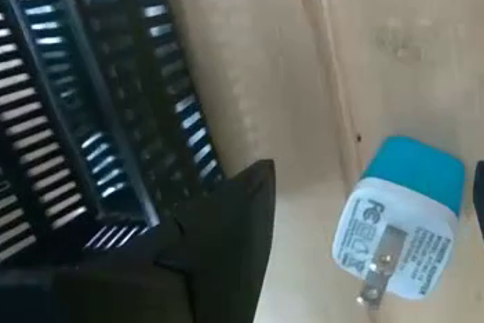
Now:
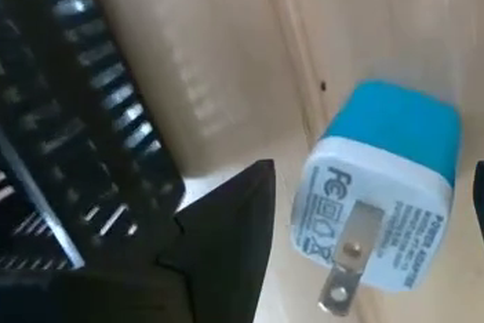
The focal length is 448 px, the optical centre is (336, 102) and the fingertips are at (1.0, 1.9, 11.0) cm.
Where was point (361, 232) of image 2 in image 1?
[390, 249]
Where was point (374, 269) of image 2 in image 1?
[396, 279]
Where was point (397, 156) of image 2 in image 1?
[417, 193]
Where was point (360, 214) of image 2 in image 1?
[389, 235]
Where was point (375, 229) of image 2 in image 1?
[400, 247]
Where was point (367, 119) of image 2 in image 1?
[395, 164]
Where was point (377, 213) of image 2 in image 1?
[402, 234]
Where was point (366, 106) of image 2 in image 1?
[393, 155]
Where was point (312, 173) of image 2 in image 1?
[355, 203]
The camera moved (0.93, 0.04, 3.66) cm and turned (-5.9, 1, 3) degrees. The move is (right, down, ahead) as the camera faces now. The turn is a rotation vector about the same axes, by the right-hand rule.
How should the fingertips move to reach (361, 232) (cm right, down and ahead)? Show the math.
Same point in image 1: (390, 249)
Lens distortion: small
Without the rotation = (390, 249) rotated by (5.9, -1, -3) degrees = (387, 196)
Parallax in y = 196 - 232 = -36 px
Pixels from centre = 196 - 102 = 94 px
Depth = (focal length × move down - pixels from centre × move ahead) / parallax = (448 × 0.04 - 94 × 3.66) / (-36) = (17.92 - 344.04) / (-36) = -326.12 / (-36) = 9.1 cm
Right of the camera = (x - centre x) × depth / focal length = (361 - 336) × 9.1 / 448 = 0.5 cm
Down from the camera = (y - centre y) × depth / focal length = (232 - 102) × 9.1 / 448 = 2.6 cm
From the fingertips = (right, down, depth) - fingertips = (0.5, 2.6, 9.1) - (1.0, 1.9, 11.0) = (-0.5, 0.7, -1.9) cm
Between the fingers? yes
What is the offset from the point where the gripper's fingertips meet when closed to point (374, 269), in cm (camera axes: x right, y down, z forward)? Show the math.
Same point in image 1: (396, 279)
Lens distortion: small
Without the rotation = (396, 279) rotated by (5.9, -1, -3) degrees = (394, 224)
Parallax in y = 224 - 269 = -45 px
Pixels from centre = 224 - 102 = 122 px
Depth = (focal length × move down - pixels from centre × move ahead) / parallax = (448 × 0.04 - 122 × 3.66) / (-45) = (17.92 - 446.52) / (-45) = -428.6 / (-45) = 9.5 cm
Right of the camera = (x - centre x) × depth / focal length = (374 - 336) × 9.5 / 448 = 0.8 cm
Down from the camera = (y - centre y) × depth / focal length = (269 - 102) × 9.5 / 448 = 3.5 cm
From the fingertips = (right, down, depth) - fingertips = (0.8, 3.5, 9.5) - (1.0, 1.9, 11.0) = (-0.2, 1.6, -1.5) cm
Between the fingers? maybe
